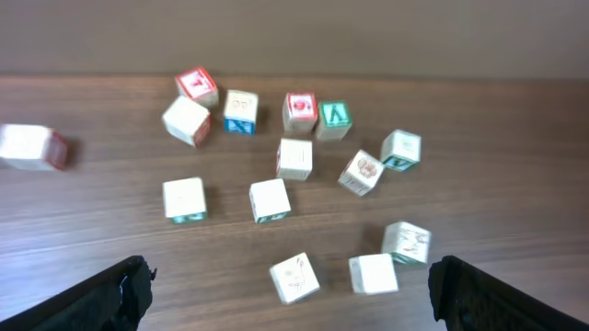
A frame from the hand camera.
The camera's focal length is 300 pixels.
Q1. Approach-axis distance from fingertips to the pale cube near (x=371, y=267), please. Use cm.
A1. Roughly 12.1 cm ahead of the tips.

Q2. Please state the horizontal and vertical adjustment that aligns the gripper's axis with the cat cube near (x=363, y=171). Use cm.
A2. To line the gripper up with the cat cube near (x=363, y=171) in its own frame, it should move 6.5 cm to the right and 5.9 cm down.

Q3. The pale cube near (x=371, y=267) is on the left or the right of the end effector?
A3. Confirmed: right.

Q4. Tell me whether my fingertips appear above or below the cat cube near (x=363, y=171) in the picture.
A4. The fingertips appear below the cat cube near (x=363, y=171) in the picture.

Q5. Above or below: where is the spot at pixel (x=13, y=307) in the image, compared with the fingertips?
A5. The spot at pixel (x=13, y=307) appears below the fingertips in the image.

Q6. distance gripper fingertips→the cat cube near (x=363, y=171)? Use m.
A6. 0.206 m from the fingertips.

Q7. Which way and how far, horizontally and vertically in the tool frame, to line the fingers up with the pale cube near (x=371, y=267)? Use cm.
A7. Shift 6.5 cm to the right and 11.8 cm down.

